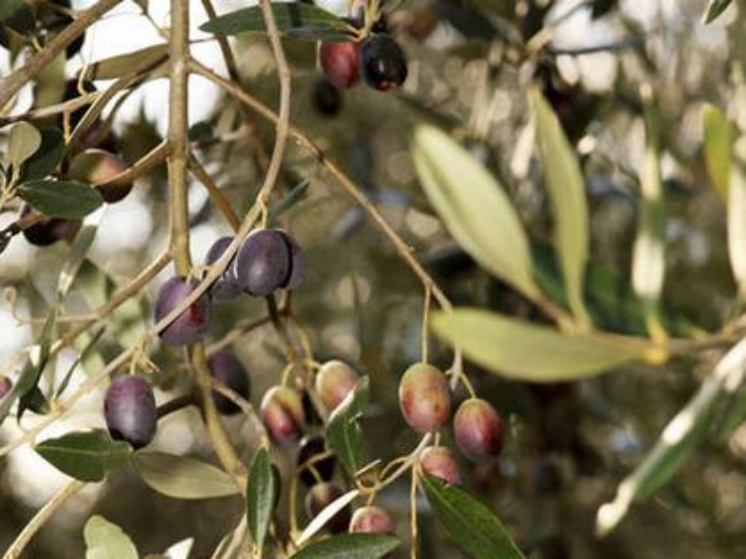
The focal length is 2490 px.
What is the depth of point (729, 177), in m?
0.49
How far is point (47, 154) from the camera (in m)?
0.71
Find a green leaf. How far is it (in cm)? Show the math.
Pixel: (564, 202)
Edge pixels: (538, 91), (586, 322)
Span in pixels = sqrt((586 - 538)^2 + (322 - 91)^2) = 236 px
Physical span ≈ 4.4 cm
Depth = focal length * physical span / span in pixels = 2490 * 4.4 / 236 = 46.4 cm
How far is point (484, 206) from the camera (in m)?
0.46
